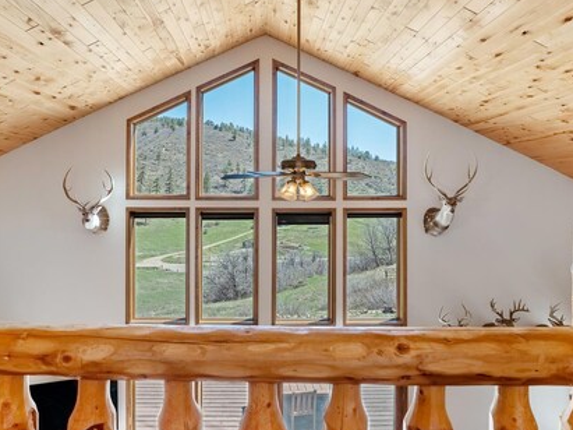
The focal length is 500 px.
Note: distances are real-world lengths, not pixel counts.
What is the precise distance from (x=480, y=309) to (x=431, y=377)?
5.61 metres

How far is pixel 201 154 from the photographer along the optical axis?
5.93 m

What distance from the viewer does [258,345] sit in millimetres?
858

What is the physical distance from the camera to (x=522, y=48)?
325cm

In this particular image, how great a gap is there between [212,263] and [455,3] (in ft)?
13.1

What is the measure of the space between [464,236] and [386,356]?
553 cm

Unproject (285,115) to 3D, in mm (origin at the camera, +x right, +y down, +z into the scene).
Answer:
(-21, -1185, 5919)

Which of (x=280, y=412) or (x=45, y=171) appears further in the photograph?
(x=45, y=171)

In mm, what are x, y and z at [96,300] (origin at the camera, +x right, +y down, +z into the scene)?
(-2234, 1006, 5873)

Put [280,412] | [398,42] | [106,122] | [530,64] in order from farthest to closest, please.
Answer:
[106,122] → [398,42] → [530,64] → [280,412]

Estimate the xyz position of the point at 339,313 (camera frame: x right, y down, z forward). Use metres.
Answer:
(0.61, 1.15, 6.00)

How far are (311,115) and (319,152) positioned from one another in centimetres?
46

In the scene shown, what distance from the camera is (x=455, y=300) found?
238 inches

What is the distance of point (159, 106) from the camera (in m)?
5.83

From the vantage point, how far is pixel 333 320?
602 centimetres

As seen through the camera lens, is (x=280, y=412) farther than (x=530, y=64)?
No

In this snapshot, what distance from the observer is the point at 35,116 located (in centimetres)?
487

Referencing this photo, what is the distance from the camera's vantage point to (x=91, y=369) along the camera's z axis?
2.82 ft

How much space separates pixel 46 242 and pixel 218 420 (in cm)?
289

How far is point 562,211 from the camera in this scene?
19.9 feet

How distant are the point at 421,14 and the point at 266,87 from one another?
2764 millimetres

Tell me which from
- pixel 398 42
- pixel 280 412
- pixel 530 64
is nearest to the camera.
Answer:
pixel 280 412
